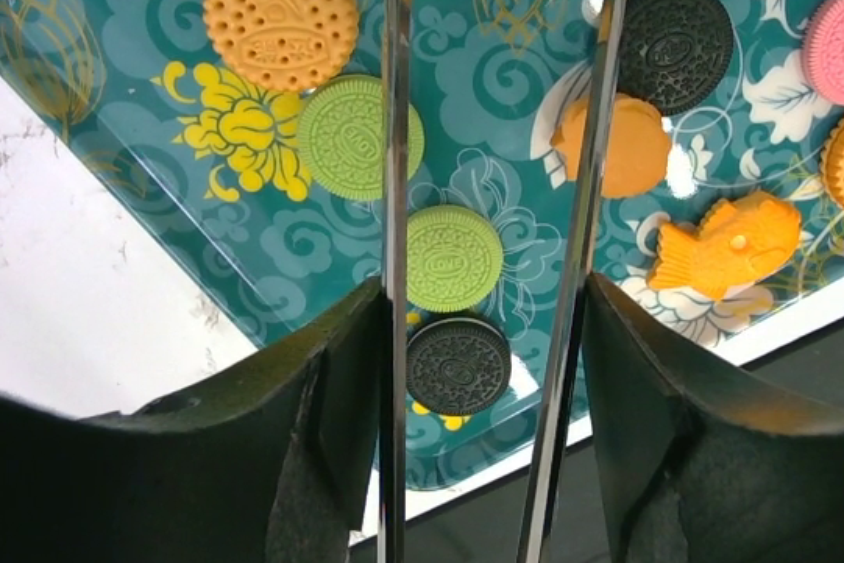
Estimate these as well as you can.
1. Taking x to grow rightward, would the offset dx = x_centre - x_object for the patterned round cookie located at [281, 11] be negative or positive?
Positive.
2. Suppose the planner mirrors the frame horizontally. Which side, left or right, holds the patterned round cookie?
Right.
